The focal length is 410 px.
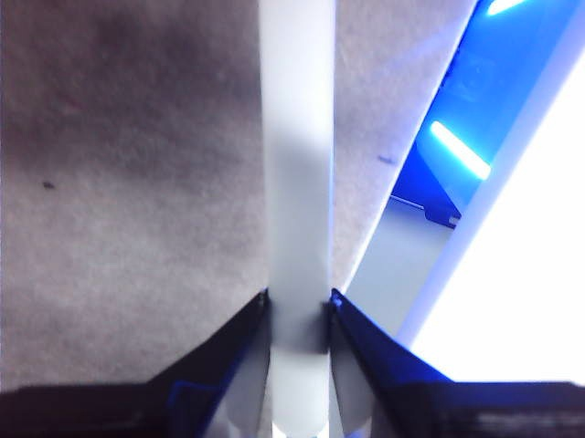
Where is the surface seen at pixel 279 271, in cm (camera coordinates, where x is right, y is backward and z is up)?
(-0.6, -11.4, -1.4)

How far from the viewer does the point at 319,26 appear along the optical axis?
0.326ft

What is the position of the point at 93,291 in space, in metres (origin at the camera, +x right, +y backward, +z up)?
(-0.106, -0.216, -0.037)

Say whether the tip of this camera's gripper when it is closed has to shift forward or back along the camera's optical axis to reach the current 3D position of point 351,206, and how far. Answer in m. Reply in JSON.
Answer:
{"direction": "forward", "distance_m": 0.065}

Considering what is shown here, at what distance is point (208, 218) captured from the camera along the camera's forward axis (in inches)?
7.90

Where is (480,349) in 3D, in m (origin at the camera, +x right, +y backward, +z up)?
(0.100, -0.231, -0.072)

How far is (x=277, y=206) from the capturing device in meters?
0.110

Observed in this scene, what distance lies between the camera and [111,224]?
202mm

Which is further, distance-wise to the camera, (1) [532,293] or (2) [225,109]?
(1) [532,293]

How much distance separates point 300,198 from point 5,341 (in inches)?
8.37

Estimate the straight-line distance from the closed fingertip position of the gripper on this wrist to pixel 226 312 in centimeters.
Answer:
9.8

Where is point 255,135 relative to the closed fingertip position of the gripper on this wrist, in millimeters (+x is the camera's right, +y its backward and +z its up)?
(-20, -53, 65)

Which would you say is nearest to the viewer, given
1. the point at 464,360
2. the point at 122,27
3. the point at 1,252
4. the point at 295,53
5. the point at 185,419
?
the point at 185,419

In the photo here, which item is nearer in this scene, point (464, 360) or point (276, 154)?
point (276, 154)

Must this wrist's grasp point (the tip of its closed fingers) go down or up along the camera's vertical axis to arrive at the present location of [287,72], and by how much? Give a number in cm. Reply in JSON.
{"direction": "up", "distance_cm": 6.3}

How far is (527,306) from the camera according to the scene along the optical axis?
22.0cm

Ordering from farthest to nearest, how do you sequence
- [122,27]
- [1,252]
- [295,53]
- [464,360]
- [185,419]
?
[464,360] > [1,252] > [122,27] > [295,53] > [185,419]

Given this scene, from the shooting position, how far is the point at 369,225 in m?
0.202

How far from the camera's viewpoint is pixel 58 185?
0.195 metres

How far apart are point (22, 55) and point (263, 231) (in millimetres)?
127

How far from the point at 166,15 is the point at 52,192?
0.320 feet

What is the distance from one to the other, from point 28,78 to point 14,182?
0.049 m

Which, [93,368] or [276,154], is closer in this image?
[276,154]

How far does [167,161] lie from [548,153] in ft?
0.571

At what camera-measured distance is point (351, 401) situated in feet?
0.331

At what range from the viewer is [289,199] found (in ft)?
0.358

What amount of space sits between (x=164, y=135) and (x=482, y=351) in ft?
0.659
